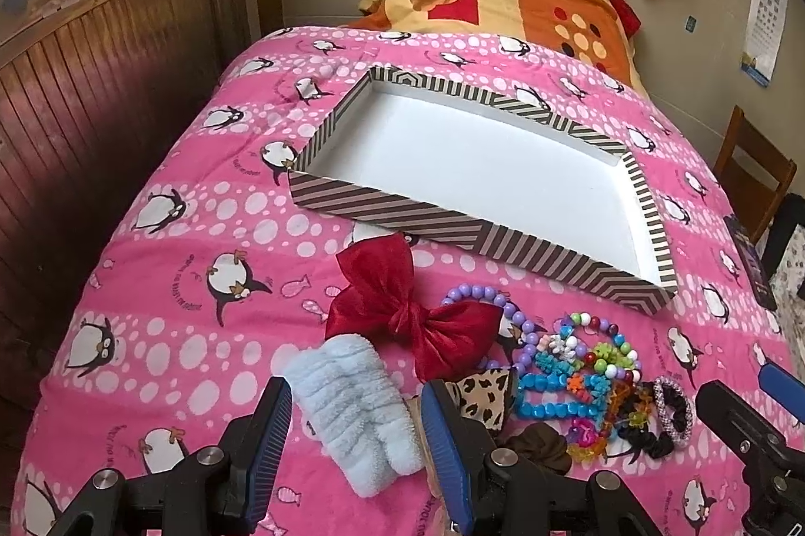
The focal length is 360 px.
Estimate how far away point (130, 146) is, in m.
0.42
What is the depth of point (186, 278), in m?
0.25
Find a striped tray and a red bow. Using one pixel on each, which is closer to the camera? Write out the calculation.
Striped tray: pixel (331, 196), depth ≈ 26.0 cm
Red bow: pixel (448, 339), depth ≈ 20.9 cm
Comparison: 20.9 < 26.0
Closer: red bow
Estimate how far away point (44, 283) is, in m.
0.30
